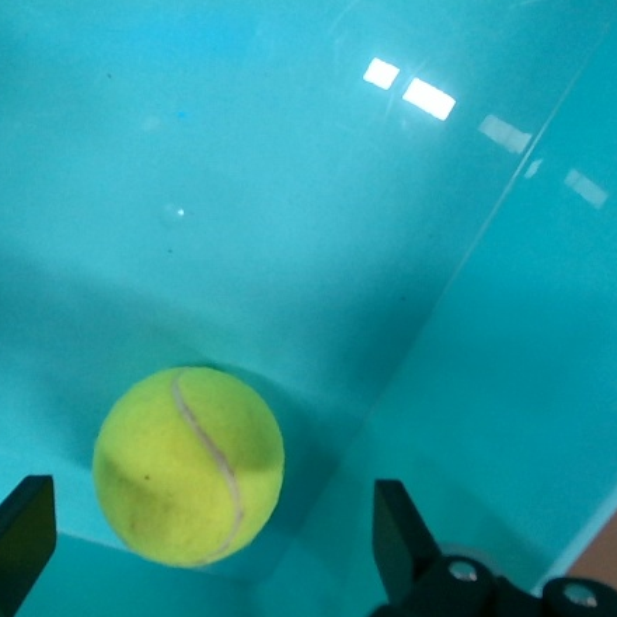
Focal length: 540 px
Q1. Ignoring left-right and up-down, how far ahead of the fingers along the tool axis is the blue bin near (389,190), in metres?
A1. 0.038 metres.

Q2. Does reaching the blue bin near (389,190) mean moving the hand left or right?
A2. I'd say right.

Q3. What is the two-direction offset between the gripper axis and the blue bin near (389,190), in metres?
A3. The alignment correction needed for the blue bin near (389,190) in the gripper frame is 0.059 metres right and 0.093 metres up.

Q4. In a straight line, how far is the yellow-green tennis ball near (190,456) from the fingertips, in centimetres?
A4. The fingertips are 1.4 centimetres from the yellow-green tennis ball near (190,456).

